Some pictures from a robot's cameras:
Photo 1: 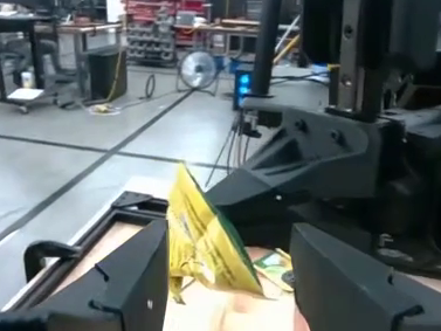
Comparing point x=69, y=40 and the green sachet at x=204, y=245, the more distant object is point x=69, y=40.
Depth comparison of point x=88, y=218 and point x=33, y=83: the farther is point x=33, y=83.
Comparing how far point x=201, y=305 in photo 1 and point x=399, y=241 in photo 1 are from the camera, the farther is point x=201, y=305 in photo 1.
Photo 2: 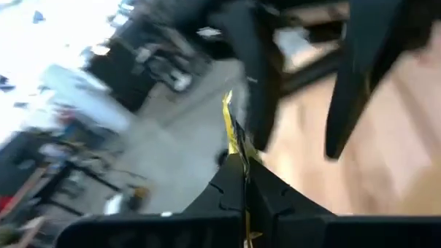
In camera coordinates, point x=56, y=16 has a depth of 163.4 inches.
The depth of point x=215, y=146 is 99.0 inches.
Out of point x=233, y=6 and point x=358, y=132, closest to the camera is point x=233, y=6.
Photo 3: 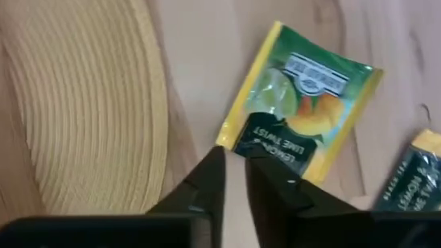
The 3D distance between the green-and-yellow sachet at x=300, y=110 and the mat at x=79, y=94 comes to 5.3 inches.
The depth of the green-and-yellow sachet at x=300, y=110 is 5.8 inches.
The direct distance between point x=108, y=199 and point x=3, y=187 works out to 3.0 inches.
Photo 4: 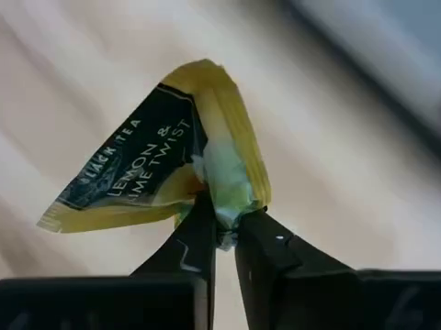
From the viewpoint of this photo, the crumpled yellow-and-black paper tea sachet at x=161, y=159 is 4.3 inches away.
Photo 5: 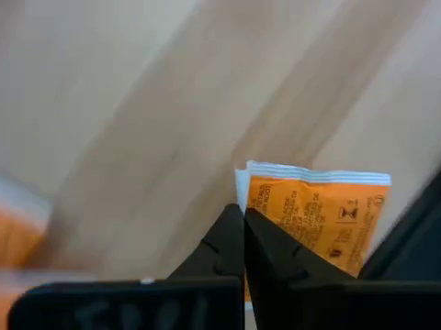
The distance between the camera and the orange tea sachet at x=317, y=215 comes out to 4.5 inches.
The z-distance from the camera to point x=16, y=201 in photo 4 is 7.4 inches.
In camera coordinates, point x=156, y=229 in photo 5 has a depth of 4.9 inches.
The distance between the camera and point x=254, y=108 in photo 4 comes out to 7.7 inches.
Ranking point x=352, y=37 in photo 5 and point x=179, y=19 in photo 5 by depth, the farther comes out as point x=352, y=37 in photo 5.
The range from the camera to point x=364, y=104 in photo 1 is 6.5 inches.
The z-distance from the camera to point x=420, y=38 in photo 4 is 7.8 inches.
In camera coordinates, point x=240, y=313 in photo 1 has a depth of 19.2 inches.
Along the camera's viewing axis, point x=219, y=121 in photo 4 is 4.0 inches out.
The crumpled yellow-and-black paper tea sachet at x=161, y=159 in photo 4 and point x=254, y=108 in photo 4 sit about 4.0 inches from each other.
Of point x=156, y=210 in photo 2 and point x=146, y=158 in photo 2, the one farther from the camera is point x=146, y=158 in photo 2.
